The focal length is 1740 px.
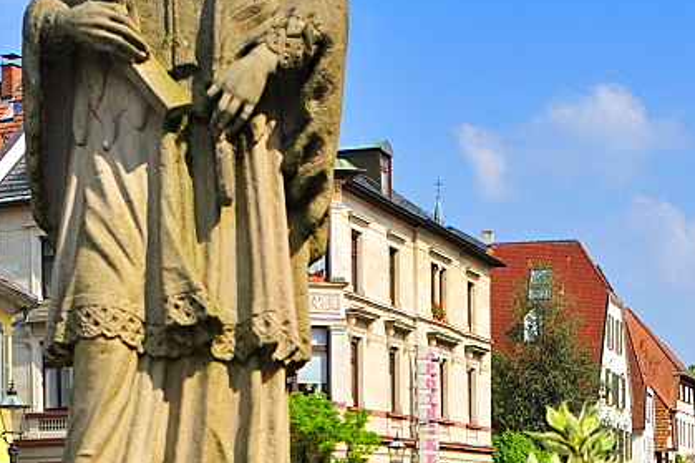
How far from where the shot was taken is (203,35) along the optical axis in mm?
4931

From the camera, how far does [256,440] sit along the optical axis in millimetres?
4756

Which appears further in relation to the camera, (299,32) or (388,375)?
(388,375)

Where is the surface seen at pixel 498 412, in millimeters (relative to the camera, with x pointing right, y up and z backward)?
(5426, -6499, -62296)

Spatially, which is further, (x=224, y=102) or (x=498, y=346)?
(x=498, y=346)

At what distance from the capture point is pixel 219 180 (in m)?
4.82

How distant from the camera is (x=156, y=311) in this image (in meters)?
4.80

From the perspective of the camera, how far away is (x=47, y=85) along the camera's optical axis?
503cm

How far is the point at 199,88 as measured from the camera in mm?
4851

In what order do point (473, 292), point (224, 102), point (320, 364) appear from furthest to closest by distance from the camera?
point (473, 292) → point (320, 364) → point (224, 102)

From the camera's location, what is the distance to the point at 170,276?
478 cm

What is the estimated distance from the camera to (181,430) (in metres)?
4.80

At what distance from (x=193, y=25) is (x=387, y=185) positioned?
149 feet

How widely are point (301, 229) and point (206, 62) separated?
569mm

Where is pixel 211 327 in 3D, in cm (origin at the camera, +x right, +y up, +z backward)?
(-37, -26, -477)

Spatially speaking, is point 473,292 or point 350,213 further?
point 473,292

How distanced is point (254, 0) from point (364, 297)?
4199cm

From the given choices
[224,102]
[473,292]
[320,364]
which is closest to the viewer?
[224,102]

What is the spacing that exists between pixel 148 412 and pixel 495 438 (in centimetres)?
5663

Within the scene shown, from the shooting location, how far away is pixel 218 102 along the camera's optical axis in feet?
15.6

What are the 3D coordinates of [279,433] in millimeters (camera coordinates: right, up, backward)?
(-191, -569, -4880)

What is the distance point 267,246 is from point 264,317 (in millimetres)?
208

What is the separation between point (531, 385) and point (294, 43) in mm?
57623
